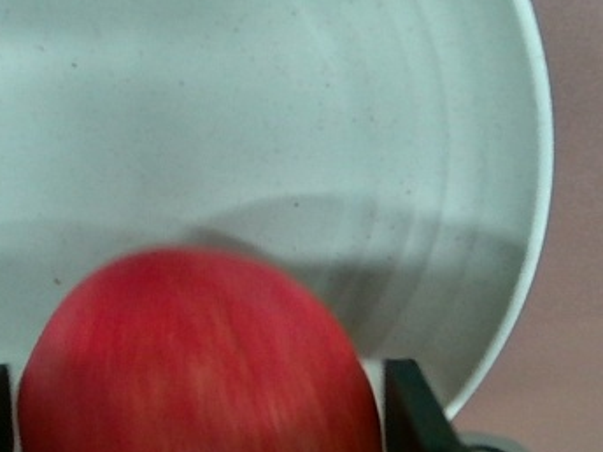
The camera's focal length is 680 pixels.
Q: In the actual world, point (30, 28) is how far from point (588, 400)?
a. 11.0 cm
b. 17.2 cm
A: b
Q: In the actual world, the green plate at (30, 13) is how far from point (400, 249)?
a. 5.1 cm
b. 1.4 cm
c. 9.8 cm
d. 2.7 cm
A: c
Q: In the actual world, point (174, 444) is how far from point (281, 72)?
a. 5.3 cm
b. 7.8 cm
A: b
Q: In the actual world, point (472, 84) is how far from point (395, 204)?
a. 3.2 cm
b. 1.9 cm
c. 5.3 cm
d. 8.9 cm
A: a
